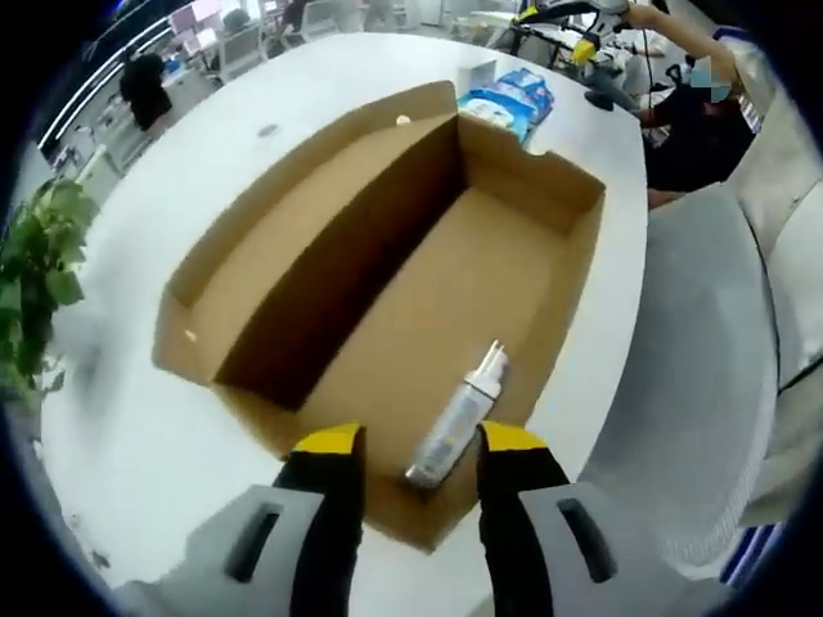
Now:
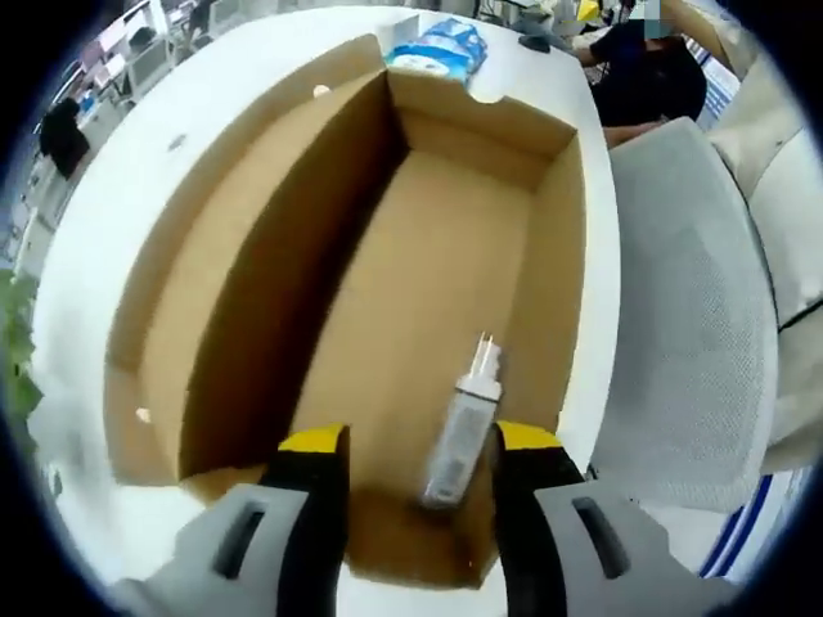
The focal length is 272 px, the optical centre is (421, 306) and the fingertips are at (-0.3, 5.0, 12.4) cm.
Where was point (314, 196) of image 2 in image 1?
[383, 208]
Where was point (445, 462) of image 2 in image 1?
[437, 442]
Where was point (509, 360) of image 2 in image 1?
[513, 368]
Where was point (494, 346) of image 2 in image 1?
[503, 354]
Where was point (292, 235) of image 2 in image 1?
[359, 235]
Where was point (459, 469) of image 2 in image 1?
[448, 450]
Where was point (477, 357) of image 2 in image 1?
[487, 359]
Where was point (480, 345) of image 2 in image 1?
[491, 349]
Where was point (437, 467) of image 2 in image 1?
[429, 445]
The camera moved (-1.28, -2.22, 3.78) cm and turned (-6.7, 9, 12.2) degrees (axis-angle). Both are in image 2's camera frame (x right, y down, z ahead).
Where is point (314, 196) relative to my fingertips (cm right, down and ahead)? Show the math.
Same point in image 1: (383, 208)
Lens distortion: too large to triangulate
Estimated depth ≈ 14.3 cm
Right of the camera ≈ -6.4 cm
Down from the camera ≈ -6.5 cm
Offset = (right, down, depth) - fingertips = (-6.4, -6.5, 14.3) - (-0.3, 5.0, 12.4) = (-6.1, -11.5, 1.9) cm
If I closed now, would that point be between the fingertips? no
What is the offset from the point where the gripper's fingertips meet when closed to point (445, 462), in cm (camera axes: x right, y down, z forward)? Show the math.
Same point in image 1: (437, 442)
Lens distortion: too large to triangulate
Estimated depth ≈ 14.0 cm
Right of the camera ≈ 1.4 cm
Down from the camera ≈ 9.1 cm
Offset = (right, down, depth) - fingertips = (1.4, 9.1, 14.0) - (-0.3, 5.0, 12.4) = (1.7, 4.1, 1.6) cm
If I closed now, would that point be between the fingertips? no
